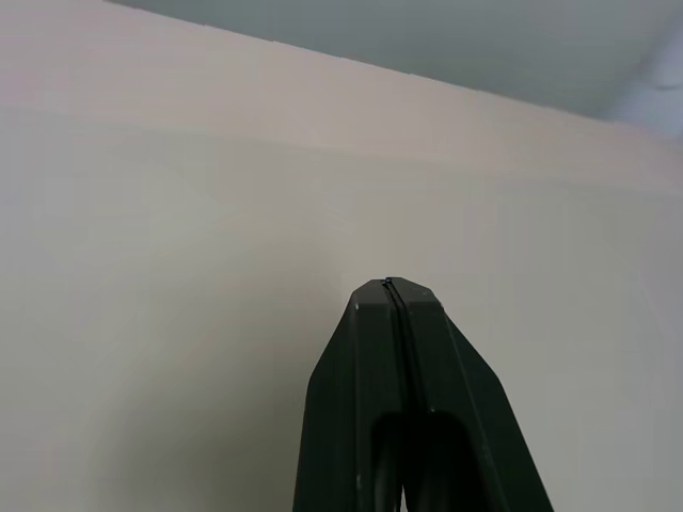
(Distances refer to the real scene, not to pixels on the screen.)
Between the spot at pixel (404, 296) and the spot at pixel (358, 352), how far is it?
Close to 1.8 cm.

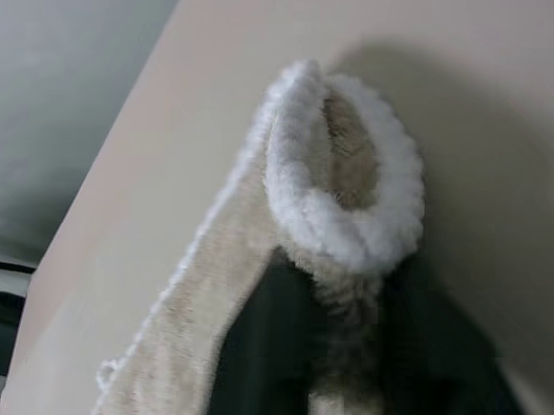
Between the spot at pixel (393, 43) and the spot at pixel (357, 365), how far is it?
Close to 9.2 cm.

